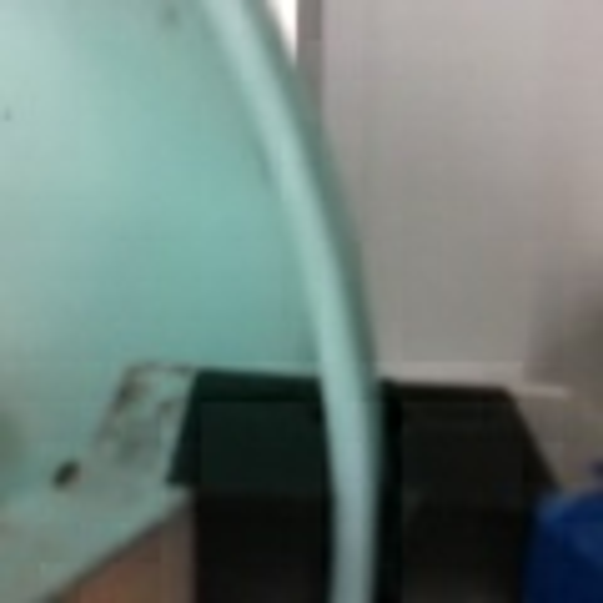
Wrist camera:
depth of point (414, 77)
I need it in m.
0.302 metres
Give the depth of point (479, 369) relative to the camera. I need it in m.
0.319 metres
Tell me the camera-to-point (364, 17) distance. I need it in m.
0.299 metres
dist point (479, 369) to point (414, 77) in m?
0.121 metres
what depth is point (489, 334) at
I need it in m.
0.316 metres
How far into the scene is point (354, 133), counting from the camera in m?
0.307 metres
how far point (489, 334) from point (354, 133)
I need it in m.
0.099 metres
